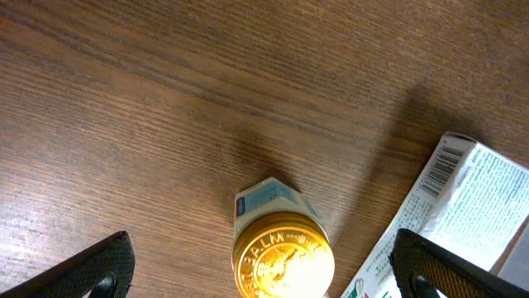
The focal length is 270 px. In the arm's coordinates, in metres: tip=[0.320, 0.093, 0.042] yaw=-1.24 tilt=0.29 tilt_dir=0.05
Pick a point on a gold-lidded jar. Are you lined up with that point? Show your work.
Gold-lidded jar: at (283, 257)
Where the gripper would land: (262, 241)
Gap right in the picture: about 0.008 m
Gap up in the picture: about -0.006 m
Picture right, in the arm's axes = (cos(yaw), sin(yaw)) = (cos(-1.24), sin(-1.24)) = (0.325, -0.946)
Picture up, in the arm's axes = (-sin(yaw), cos(yaw)) = (0.946, 0.325)
Move = gap right * picture right + gap up * picture up = 0.008 * (0.325, -0.946) + (-0.006) * (0.946, 0.325) = (-0.003, -0.010) m
New position = tip + move = (0.320, 0.093) + (-0.003, -0.010) = (0.317, 0.083) m
Length of the move = sqrt((-0.003)^2 + (-0.010)^2) = 0.010 m
Lined up (within 0.02 m)? 0.010 < 0.02, so yes
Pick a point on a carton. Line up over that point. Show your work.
Carton: at (450, 223)
Where the gripper would land: (262, 241)
Gap right in the picture: about 0.092 m
Gap up in the picture: about -0.007 m (measured in the arm's xy plane; from this camera angle, the point appears above the landing spot)
Picture right, in the arm's axes = (cos(yaw), sin(yaw)) = (cos(-1.24), sin(-1.24)) = (0.325, -0.946)
Picture up, in the arm's axes = (-sin(yaw), cos(yaw)) = (0.946, 0.325)
Move = gap right * picture right + gap up * picture up = 0.092 * (0.325, -0.946) + (-0.007) * (0.946, 0.325) = (0.023, -0.089) m
New position = tip + move = (0.320, 0.093) + (0.023, -0.089) = (0.343, 0.004) m
Length of the move = sqrt(0.023^2 + (-0.089)^2) = 0.092 m
Lined up to begin with (within 0.02 m)? 0.092 >= 0.02, so no
